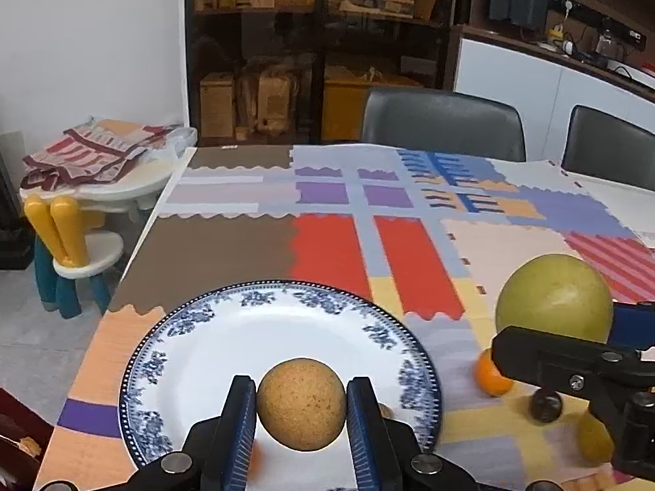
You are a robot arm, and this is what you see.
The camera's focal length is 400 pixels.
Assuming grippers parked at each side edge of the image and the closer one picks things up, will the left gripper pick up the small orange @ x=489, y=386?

no

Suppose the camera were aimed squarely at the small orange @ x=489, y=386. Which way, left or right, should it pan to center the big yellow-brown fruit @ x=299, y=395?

left

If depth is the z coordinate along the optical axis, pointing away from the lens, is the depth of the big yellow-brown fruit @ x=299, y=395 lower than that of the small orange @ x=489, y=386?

yes

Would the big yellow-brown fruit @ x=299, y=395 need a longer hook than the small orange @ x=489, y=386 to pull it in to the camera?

no

